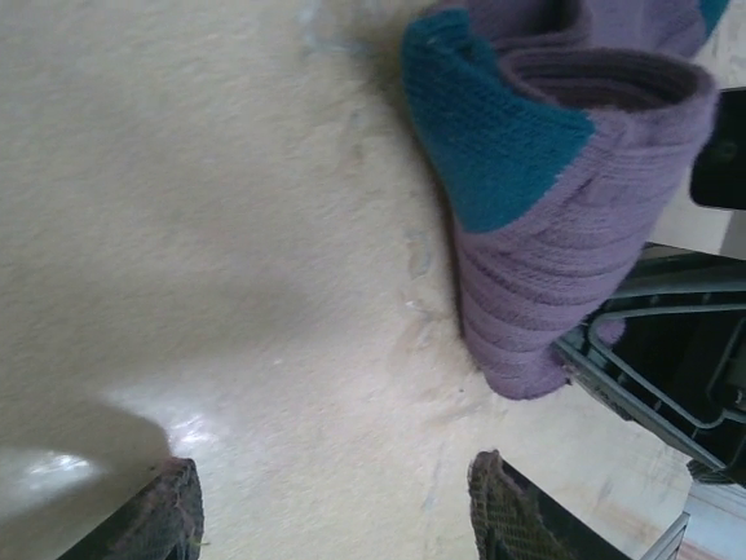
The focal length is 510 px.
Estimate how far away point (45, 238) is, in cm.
7.3
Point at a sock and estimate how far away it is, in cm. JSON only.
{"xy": [560, 149], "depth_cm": 9.1}
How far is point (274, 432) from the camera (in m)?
0.114
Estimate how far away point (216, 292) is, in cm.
9.5
